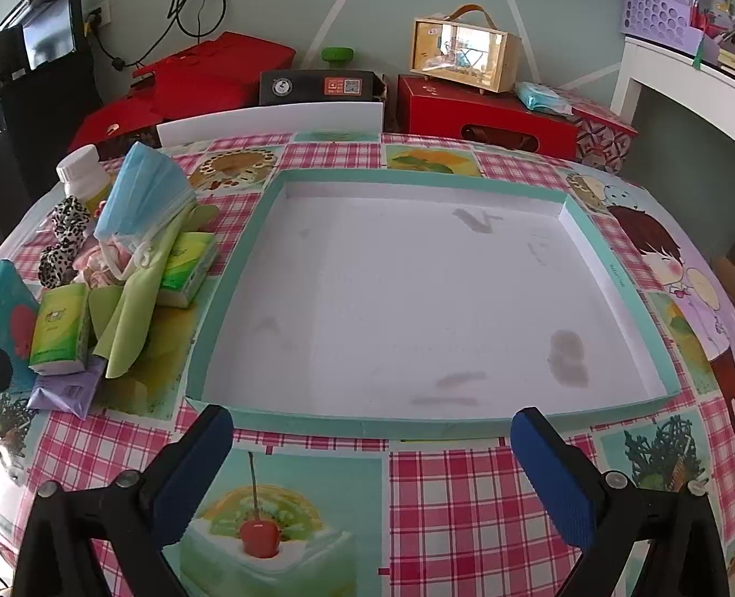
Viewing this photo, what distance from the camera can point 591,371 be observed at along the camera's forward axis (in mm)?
183

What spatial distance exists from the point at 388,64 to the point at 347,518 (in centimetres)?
82.9

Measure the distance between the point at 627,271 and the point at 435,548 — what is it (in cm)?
30.1

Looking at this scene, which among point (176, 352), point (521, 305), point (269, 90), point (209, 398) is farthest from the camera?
point (269, 90)

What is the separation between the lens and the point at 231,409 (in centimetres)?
13.9

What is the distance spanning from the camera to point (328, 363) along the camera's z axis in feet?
0.619

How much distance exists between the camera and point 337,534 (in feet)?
0.412

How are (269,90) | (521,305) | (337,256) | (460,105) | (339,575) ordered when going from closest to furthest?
(339,575) < (521,305) < (337,256) < (269,90) < (460,105)

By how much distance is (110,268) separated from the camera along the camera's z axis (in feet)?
0.687

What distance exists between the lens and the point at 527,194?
29.6cm

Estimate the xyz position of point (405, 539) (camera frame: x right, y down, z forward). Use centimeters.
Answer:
(1.7, 11.0, 12.4)

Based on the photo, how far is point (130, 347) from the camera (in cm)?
16.5

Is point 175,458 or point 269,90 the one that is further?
point 269,90

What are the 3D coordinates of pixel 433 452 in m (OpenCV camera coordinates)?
(0.034, 0.078, 0.155)

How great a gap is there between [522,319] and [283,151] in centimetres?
34.2

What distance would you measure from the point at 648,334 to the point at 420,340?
0.173m

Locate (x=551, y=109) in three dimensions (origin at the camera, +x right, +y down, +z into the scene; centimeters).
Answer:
(34.6, -36.1, 48.7)

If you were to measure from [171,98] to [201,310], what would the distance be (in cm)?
48.3

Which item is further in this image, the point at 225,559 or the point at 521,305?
the point at 521,305

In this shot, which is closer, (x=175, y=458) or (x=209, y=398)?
(x=175, y=458)

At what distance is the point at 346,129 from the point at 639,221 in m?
0.448

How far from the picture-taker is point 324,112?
461 millimetres

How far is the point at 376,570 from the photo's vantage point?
0.113 metres
